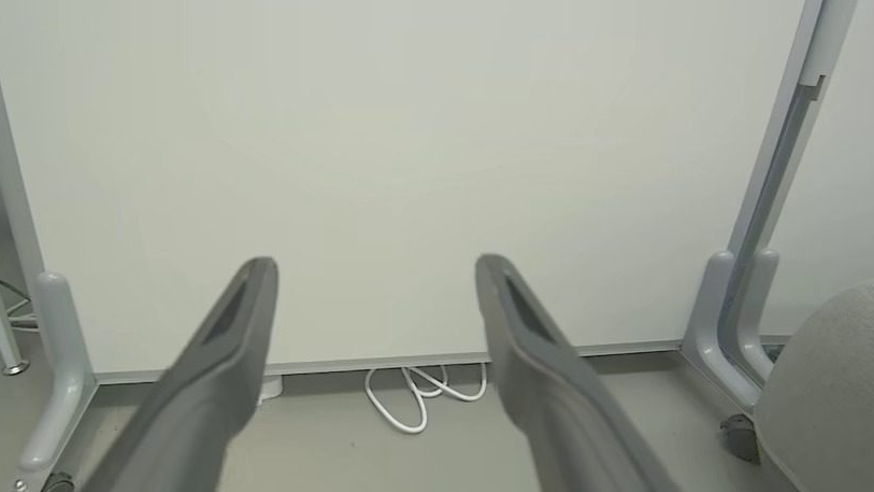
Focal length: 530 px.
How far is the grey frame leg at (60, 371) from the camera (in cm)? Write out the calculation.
True span ≈ 23.2 cm
Edges: (44, 484), (71, 294)
Apparent span = √((71 − 44)² + (484 − 294)²) = 192 px
Depth = focal length × true span / apparent span = 530 × 23.2 / 192 = 64.0 cm
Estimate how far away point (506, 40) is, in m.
0.618
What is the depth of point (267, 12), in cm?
57.4
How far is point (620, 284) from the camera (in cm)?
78.9
